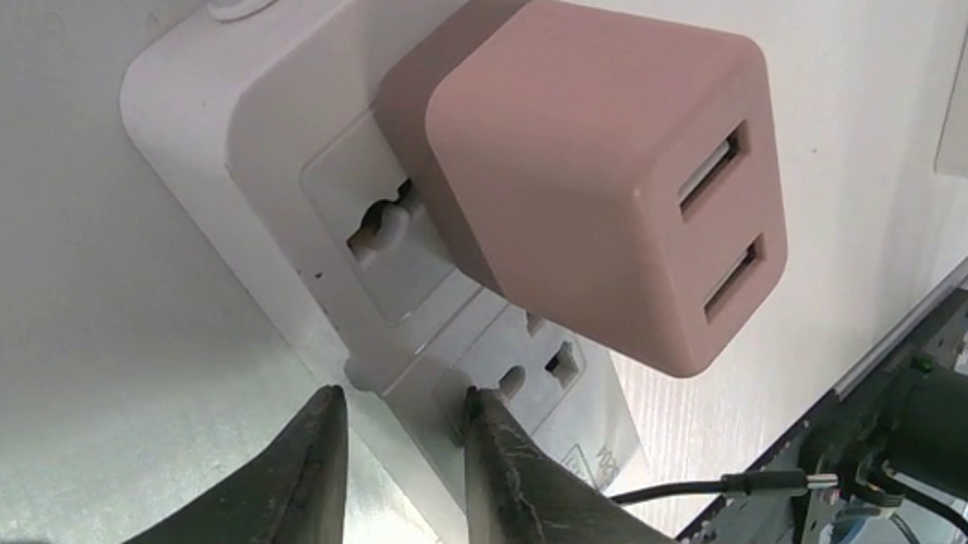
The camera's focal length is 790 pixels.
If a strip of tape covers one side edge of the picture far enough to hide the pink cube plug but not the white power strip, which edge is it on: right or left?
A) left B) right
B)
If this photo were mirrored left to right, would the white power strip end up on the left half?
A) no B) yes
A)
